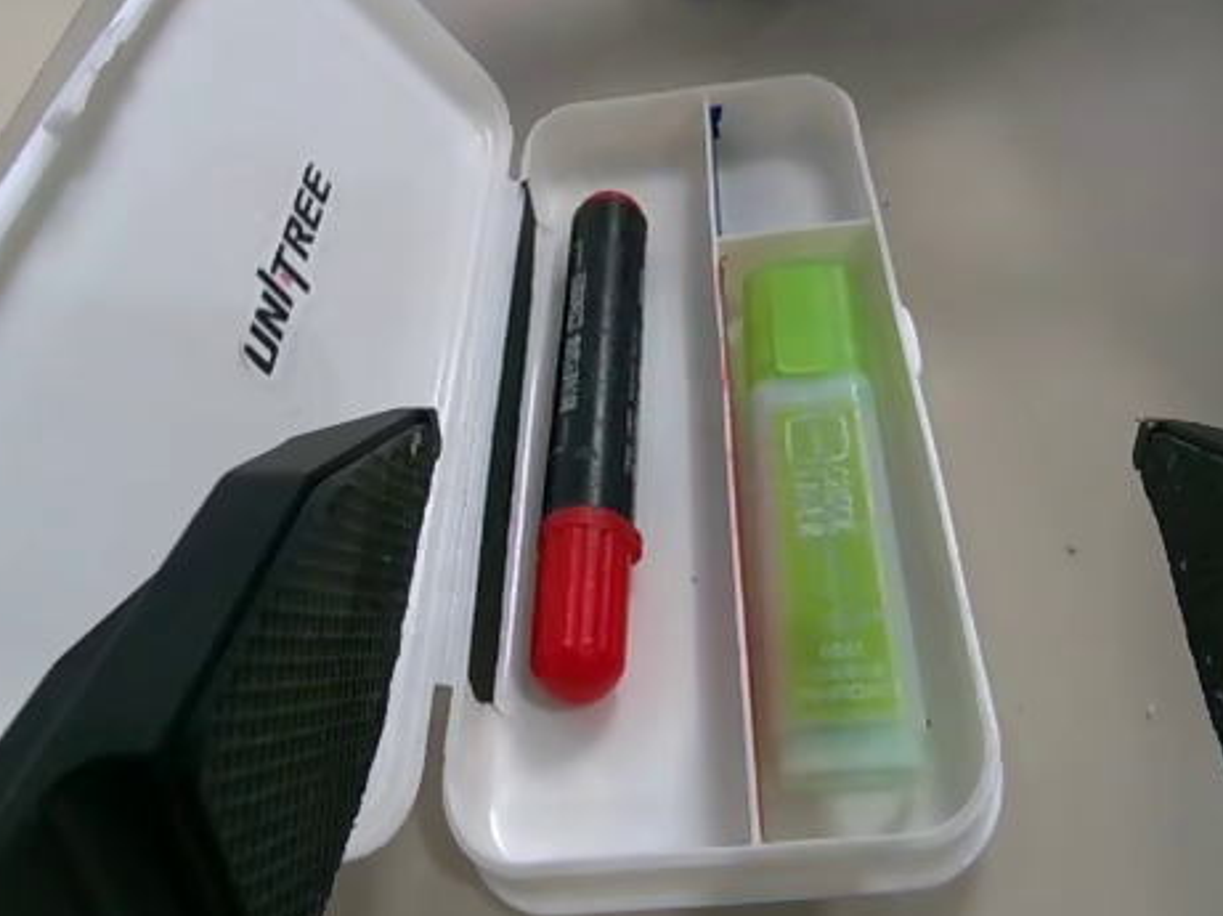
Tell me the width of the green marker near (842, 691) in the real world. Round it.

The width of the green marker near (842, 691) is 1 inch.

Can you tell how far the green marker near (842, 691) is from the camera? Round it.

The range from the camera to the green marker near (842, 691) is 7 inches.

